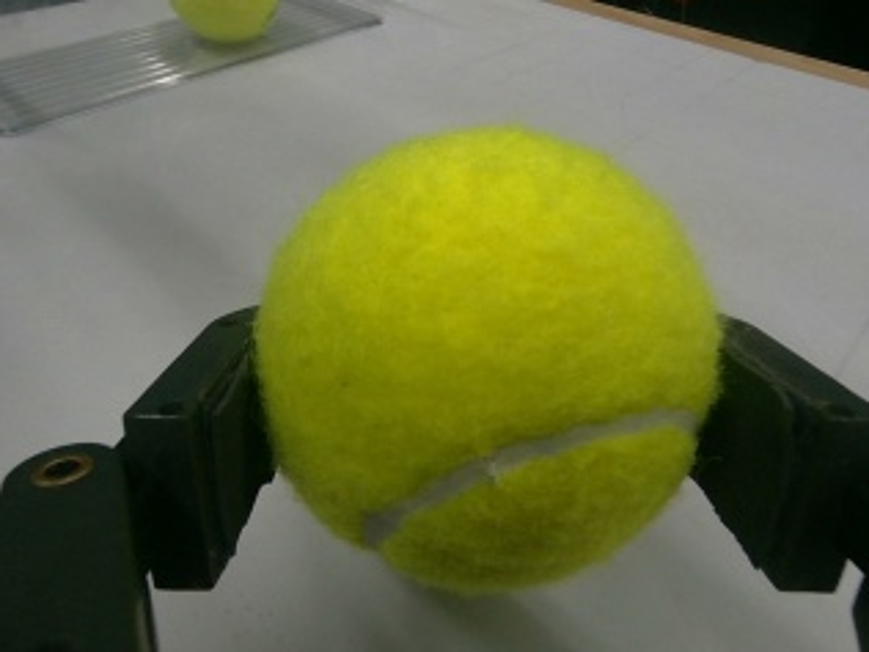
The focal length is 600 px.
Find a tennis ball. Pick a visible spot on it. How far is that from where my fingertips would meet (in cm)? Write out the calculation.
Where the fingertips would meet: at (472, 364), depth ~ 11.2 cm
Tennis ball: at (488, 334), depth ~ 5.5 cm
Ahead = object depth - fingertip depth = 5.5 - 11.2 = -5.7 cm
Right of the fingertips ~ -0.3 cm
Down from the fingertips ~ -0.6 cm
Total distance = sqrt(ahead**2 + right**2 + down**2) = sqrt((-5.7)**2 + (-0.3)**2 + (-0.6)**2) = 5.7 cm
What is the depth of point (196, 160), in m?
0.26
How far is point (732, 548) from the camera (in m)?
0.14
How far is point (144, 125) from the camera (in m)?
0.28
